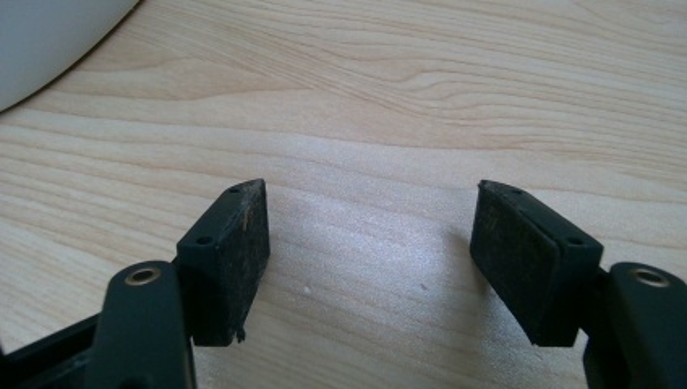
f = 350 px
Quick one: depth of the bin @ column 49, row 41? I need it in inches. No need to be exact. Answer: 5 in
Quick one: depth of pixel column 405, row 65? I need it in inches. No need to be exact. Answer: 6 in
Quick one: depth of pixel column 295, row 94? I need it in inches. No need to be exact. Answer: 5 in
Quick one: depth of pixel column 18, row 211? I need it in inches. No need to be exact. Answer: 4 in
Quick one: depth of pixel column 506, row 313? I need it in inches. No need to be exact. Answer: 4 in
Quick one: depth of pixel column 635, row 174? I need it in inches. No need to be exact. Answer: 5 in
